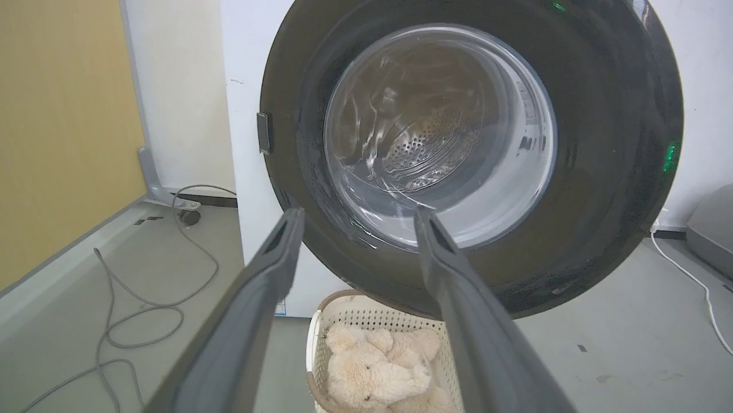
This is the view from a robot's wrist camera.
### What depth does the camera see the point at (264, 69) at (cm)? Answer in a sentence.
The point at (264, 69) has a depth from the camera of 41.0 cm.

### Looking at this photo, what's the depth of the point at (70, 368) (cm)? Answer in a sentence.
The range from the camera to the point at (70, 368) is 52.6 cm.

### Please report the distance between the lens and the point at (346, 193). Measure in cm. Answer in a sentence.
Seen from the camera, the point at (346, 193) lies at a depth of 51.6 cm.

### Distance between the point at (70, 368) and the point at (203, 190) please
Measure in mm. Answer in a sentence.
Going straight from the point at (70, 368) to the point at (203, 190) covers 682 mm.

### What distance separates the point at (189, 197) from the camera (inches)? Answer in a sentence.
The point at (189, 197) appears at a camera distance of 43.4 in.

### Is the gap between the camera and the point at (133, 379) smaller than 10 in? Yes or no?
no

